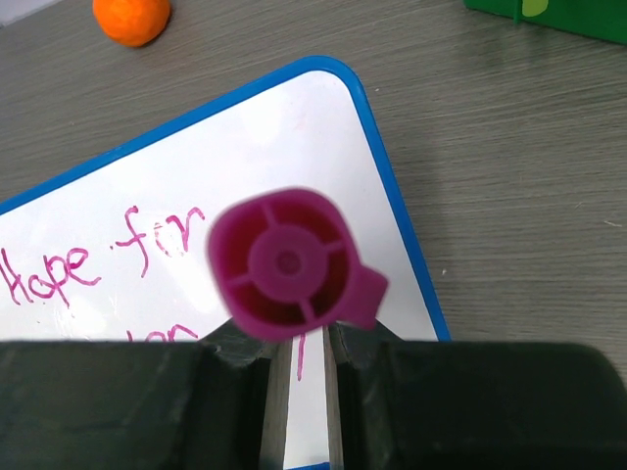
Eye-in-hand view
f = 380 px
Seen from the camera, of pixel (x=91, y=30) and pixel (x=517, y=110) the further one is pixel (x=91, y=30).
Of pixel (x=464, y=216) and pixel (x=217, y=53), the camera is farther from pixel (x=217, y=53).
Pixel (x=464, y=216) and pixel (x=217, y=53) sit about 302 mm from each other.
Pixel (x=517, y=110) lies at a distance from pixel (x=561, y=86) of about 29 mm.
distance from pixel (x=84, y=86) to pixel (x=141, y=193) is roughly 397 mm
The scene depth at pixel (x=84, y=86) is 486 mm.
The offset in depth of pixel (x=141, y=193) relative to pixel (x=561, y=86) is -52 mm.
